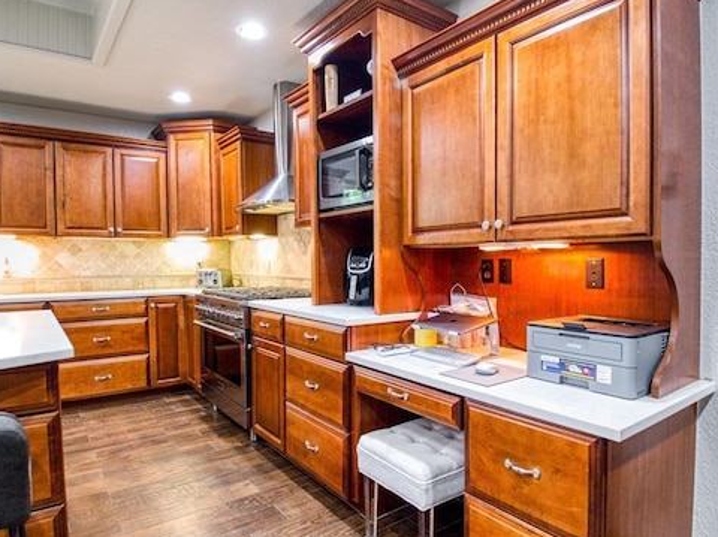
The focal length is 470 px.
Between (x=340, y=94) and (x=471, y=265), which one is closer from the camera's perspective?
(x=471, y=265)

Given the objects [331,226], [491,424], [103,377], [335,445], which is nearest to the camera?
[491,424]

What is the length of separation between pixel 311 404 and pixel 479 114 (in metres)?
1.58

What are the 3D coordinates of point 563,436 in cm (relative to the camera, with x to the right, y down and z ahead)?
(56, 46, 125)

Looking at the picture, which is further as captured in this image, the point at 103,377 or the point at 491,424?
the point at 103,377

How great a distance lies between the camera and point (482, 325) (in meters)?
1.92

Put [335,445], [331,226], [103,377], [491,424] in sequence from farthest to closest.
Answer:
[103,377] → [331,226] → [335,445] → [491,424]

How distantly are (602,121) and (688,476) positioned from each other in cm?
123

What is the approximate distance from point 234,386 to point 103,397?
157 centimetres

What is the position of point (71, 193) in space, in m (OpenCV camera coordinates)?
(-2.51, -0.65, 4.21)

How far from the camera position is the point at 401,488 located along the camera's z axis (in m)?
1.71

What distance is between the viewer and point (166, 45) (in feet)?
10.1

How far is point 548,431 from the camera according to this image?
1.29 metres

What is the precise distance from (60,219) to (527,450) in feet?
14.0

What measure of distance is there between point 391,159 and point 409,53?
476mm

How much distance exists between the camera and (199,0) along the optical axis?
8.31 ft

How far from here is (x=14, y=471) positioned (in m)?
1.16

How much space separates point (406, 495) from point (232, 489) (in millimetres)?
1198

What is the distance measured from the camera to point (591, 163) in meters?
1.50

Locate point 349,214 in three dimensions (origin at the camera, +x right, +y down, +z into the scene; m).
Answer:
(-0.05, -0.30, 2.61)

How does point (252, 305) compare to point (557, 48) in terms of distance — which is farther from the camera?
point (252, 305)

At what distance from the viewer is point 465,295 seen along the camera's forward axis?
92.1 inches

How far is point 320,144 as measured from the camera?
277 cm
